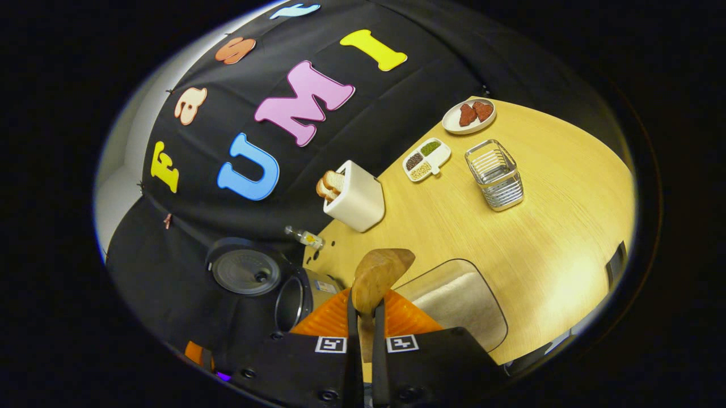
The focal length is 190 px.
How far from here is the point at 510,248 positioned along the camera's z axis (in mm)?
223

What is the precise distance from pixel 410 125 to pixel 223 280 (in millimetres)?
962

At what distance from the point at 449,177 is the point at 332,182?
32.7 cm

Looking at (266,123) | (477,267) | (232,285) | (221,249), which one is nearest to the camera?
(477,267)

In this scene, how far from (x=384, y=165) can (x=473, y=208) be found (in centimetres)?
54.5

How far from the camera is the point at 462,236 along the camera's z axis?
0.319 meters

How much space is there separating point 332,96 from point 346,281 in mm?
779

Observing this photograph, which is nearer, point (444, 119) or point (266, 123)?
point (444, 119)

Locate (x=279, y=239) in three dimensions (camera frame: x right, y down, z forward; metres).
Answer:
(-0.454, 0.192, 0.894)

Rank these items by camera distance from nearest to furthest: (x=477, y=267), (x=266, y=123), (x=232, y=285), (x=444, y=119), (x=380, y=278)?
(x=380, y=278), (x=477, y=267), (x=232, y=285), (x=444, y=119), (x=266, y=123)

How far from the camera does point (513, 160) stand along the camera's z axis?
0.649 feet

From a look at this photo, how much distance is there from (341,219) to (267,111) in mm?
601

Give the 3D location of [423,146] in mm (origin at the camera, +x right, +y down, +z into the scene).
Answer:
(203, -240, 559)

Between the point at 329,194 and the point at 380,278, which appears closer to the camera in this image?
the point at 380,278

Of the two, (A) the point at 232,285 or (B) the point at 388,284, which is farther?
(A) the point at 232,285

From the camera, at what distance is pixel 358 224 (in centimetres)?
57.1

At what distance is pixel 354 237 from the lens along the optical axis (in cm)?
63.9

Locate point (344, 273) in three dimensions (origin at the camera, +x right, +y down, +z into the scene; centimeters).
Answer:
(-6.4, 24.5, 56.3)

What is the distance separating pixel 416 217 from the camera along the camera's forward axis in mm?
454

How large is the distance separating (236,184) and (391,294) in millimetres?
915

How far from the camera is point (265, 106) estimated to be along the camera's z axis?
1.827 ft

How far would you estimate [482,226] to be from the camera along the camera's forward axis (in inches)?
11.44

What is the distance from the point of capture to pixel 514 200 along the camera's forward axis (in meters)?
0.231
